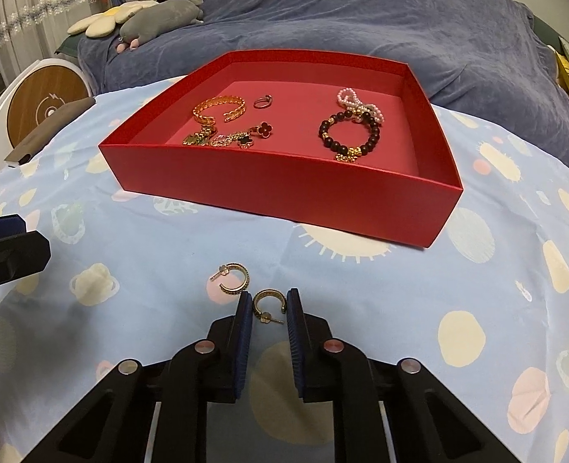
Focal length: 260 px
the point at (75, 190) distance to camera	19 cm
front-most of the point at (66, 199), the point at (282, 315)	the point at (282, 315)
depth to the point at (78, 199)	18 cm
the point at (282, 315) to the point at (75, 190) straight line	24 cm
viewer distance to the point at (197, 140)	21 cm
